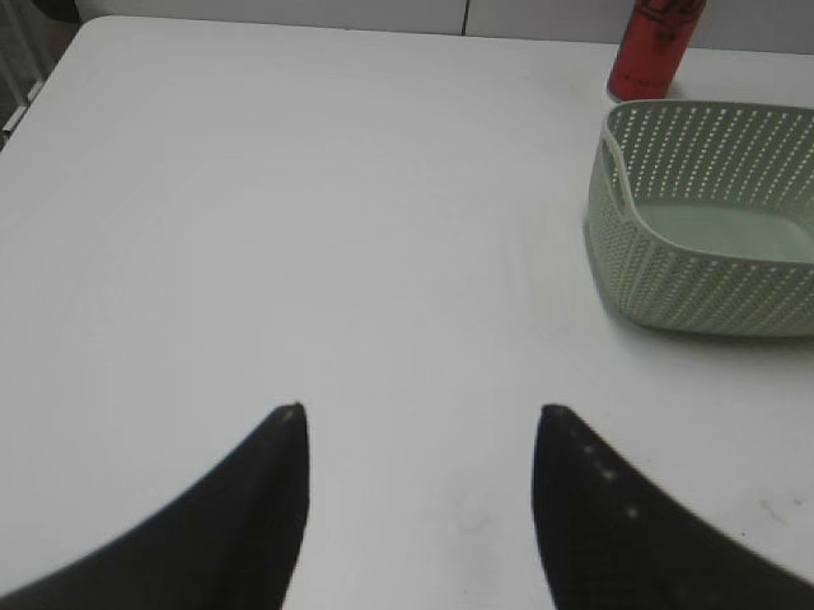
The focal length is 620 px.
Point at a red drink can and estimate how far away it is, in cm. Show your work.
Position in the image: (659, 31)
Opposite edges: (624, 36), (681, 57)
Size in the image = √((681 − 624)² + (57 − 36)²) = 61 px
True size ≈ 5.1 cm
Distance = focal length × true size ÷ size in the image = 620 × 5.1 ÷ 61 = 51.8 cm
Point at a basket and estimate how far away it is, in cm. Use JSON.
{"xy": [702, 203], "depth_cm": 48.0}
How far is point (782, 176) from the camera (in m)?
0.463
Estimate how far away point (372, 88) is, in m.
0.560
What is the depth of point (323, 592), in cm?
28.9
